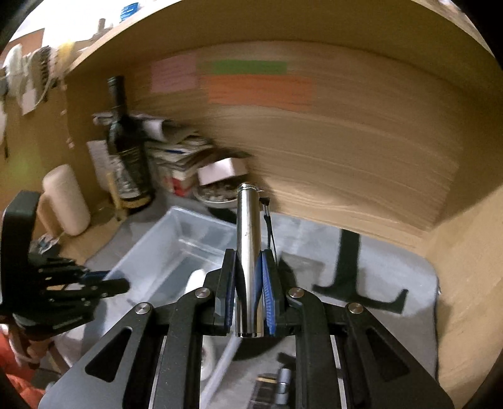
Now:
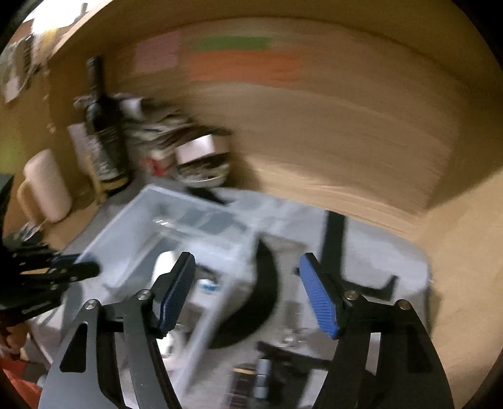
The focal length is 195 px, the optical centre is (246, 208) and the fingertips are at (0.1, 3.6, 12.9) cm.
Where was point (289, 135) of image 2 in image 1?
[303, 157]
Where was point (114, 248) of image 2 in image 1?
[140, 265]
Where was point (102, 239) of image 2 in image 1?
[130, 257]
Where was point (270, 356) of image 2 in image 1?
[290, 366]
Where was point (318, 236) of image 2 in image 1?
[335, 255]
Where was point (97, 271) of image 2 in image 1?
[127, 287]
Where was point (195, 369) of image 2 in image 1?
[221, 380]
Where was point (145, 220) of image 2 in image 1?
[171, 239]
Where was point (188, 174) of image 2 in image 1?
[209, 195]
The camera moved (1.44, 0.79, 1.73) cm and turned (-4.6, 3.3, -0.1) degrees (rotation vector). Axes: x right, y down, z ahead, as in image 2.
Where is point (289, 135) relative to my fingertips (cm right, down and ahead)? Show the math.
Match in image 1: (303, 157)
Lens distortion: small
With the camera's turn undone = (303, 157) rotated by (4.6, -3.3, 0.1) degrees = (292, 141)
Parallax in y = 141 − 135 = 6 px, too small to triangulate
Estimated depth ≈ 32.1 cm
Right of the camera ≈ 7.5 cm
Down from the camera ≈ -13.0 cm
Offset = (right, down, depth) − fingertips = (7.5, -13.0, 32.1) − (0.1, 3.6, 12.9) = (7.4, -16.6, 19.2) cm
Is that point where the fingertips would close? no
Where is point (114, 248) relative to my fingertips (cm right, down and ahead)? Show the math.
Match in image 1: (140, 265)
Lens distortion: too large to triangulate
Estimated depth ≈ 20.1 cm
Right of the camera ≈ -16.7 cm
Down from the camera ≈ 5.0 cm
Offset = (right, down, depth) − fingertips = (-16.7, 5.0, 20.1) − (0.1, 3.6, 12.9) = (-16.8, 1.4, 7.2) cm
Is that point where the fingertips would close? no
